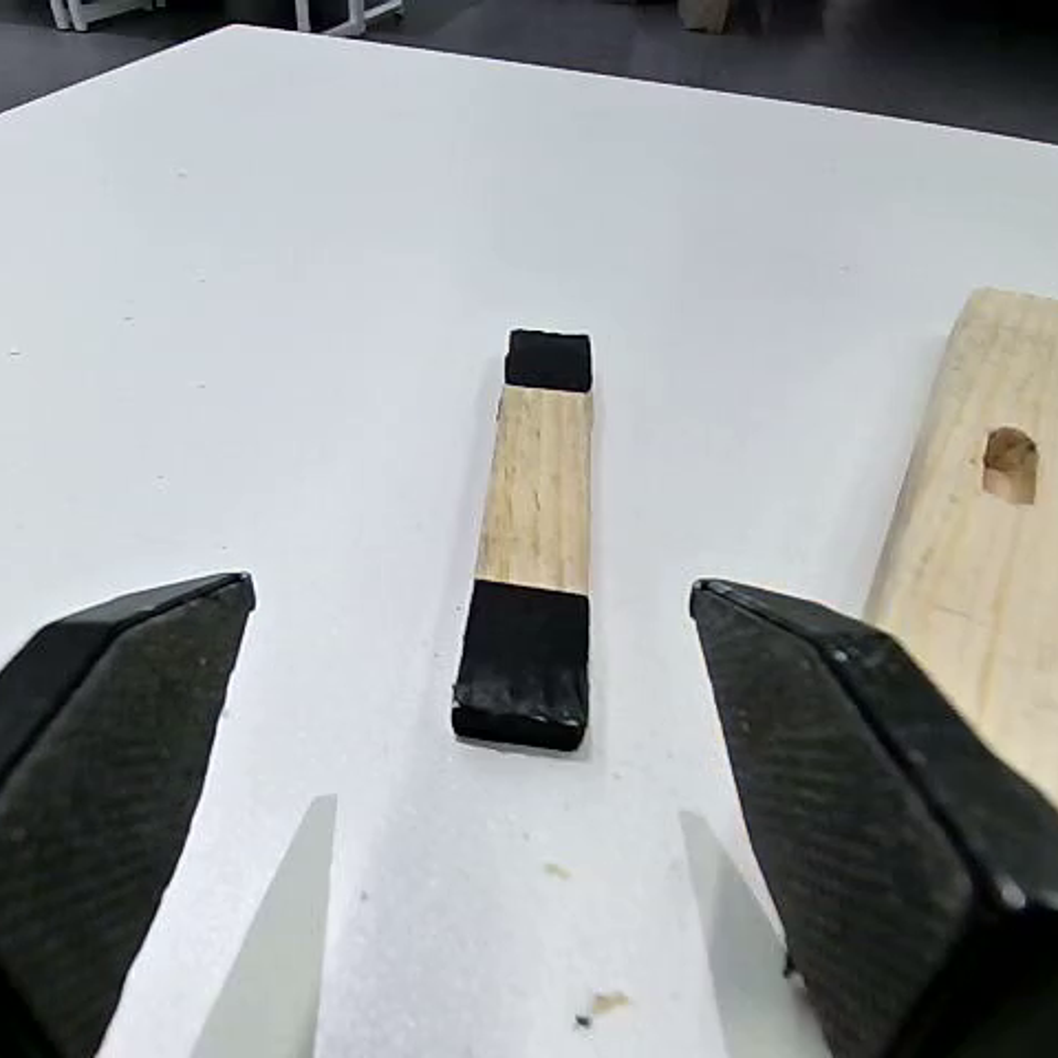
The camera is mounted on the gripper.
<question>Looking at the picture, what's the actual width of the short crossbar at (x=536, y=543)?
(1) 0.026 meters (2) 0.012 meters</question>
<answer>1</answer>
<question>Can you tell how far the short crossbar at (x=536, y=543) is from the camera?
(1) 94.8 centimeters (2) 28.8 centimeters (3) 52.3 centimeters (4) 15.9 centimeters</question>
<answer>4</answer>
